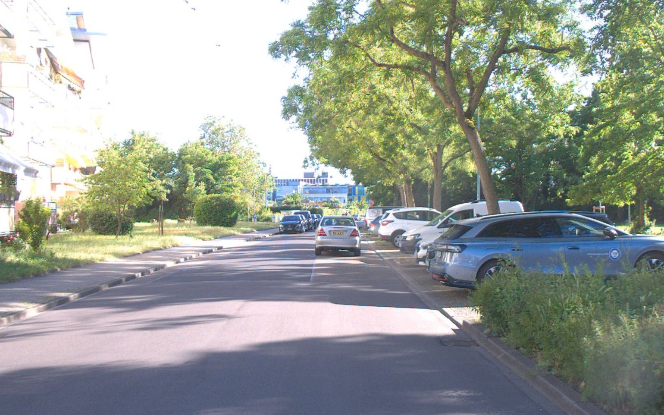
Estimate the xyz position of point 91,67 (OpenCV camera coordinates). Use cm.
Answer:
(-2469, -1370, 7110)

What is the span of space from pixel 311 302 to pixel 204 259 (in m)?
14.3

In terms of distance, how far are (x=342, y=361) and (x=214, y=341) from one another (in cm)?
187

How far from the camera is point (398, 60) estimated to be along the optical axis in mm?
23667

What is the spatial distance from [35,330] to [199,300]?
348 cm

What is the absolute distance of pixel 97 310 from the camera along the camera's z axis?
40.3 ft

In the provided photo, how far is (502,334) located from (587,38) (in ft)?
12.7

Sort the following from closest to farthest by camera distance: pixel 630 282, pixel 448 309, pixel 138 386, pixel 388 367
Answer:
pixel 138 386, pixel 388 367, pixel 630 282, pixel 448 309

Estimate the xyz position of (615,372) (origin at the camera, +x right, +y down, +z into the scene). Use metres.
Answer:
(2.31, 1.28, 5.70)

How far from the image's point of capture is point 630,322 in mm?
6664

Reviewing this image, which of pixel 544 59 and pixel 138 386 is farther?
pixel 544 59

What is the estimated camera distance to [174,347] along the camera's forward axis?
835 cm

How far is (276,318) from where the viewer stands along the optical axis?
35.7 ft

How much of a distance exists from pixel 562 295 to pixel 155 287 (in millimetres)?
10891

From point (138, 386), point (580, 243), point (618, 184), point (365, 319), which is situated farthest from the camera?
point (618, 184)

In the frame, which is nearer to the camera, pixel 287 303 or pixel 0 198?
pixel 287 303

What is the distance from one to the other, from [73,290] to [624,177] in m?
26.8

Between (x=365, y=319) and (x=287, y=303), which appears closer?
(x=365, y=319)

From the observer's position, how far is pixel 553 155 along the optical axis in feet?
230

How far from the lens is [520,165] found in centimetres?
7130

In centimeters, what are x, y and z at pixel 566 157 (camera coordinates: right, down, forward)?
(2521, -510, 7531)

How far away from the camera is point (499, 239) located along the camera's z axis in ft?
43.5

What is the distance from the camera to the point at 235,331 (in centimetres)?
949
